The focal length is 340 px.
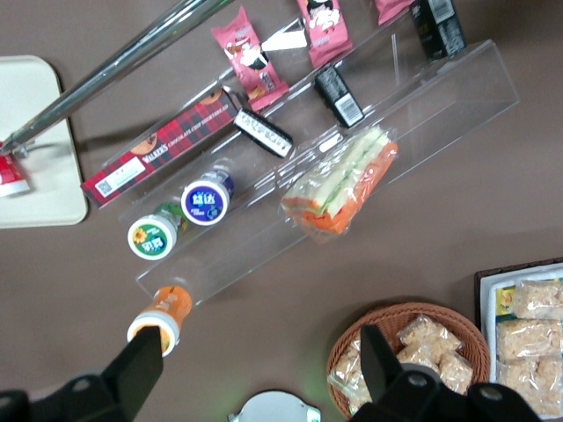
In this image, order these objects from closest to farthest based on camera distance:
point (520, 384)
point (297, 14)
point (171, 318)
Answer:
1. point (171, 318)
2. point (297, 14)
3. point (520, 384)

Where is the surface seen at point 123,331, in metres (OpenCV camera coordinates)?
(-0.313, 0.231, 0.649)

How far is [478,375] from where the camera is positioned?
2.026 feet

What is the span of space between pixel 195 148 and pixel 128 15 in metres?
0.21

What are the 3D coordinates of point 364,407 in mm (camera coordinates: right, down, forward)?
(18, 46, 78)

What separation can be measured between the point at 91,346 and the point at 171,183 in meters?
0.40

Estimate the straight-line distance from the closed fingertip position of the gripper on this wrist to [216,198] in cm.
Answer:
26.1

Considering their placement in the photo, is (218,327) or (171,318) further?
(218,327)

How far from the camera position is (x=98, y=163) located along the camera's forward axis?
556 millimetres

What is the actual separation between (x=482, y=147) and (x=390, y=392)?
566 millimetres

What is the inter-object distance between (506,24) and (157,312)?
2.052ft

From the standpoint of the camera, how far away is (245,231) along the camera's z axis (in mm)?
566

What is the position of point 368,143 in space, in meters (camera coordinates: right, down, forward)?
(0.090, -0.074, 0.370)

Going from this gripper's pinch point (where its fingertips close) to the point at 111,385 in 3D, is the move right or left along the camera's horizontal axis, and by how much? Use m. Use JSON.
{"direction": "left", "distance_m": 0.044}

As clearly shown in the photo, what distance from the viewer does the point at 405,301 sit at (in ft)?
2.07

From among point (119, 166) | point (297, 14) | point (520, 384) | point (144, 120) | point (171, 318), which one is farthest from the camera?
point (520, 384)

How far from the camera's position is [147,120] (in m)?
0.54

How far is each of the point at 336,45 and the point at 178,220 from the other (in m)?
0.32

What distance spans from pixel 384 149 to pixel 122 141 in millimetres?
412

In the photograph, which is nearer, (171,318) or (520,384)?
(171,318)

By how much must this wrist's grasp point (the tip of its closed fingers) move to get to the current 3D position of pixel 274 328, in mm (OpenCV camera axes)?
(-11, 170, 492)

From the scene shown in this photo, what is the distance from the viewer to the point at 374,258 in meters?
0.61

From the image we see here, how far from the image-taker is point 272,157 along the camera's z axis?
1.766 feet

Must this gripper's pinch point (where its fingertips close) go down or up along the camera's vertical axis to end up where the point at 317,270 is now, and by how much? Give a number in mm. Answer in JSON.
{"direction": "down", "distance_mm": 53}

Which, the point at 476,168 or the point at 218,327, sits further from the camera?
the point at 218,327

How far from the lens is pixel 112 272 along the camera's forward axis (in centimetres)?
61.4

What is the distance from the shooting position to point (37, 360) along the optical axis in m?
0.67
